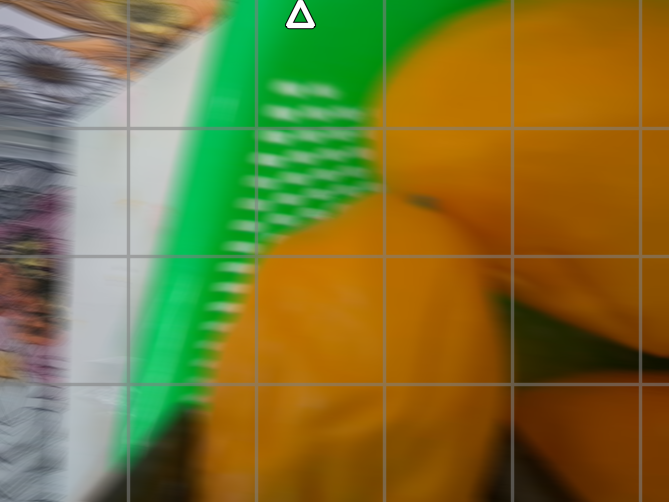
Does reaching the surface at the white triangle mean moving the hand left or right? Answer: left
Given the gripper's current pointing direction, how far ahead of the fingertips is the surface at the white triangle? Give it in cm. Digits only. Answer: 5.8
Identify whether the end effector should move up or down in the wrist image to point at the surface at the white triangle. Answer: up
